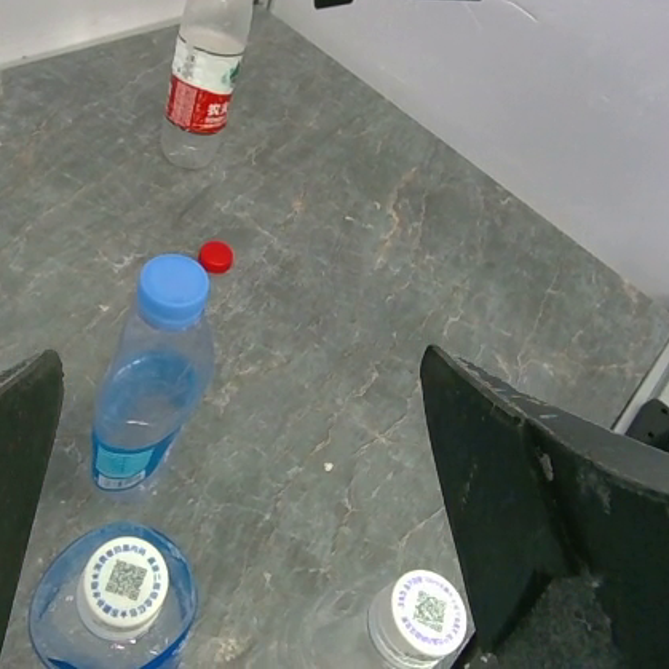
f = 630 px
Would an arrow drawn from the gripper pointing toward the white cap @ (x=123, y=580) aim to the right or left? left
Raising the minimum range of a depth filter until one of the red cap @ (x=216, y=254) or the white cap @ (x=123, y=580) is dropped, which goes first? the white cap
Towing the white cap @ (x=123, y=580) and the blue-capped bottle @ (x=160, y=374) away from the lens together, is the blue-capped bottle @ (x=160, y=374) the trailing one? no
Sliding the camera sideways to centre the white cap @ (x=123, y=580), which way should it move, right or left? left
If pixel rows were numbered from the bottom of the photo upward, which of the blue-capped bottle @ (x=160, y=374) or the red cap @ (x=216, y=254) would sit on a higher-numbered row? the red cap
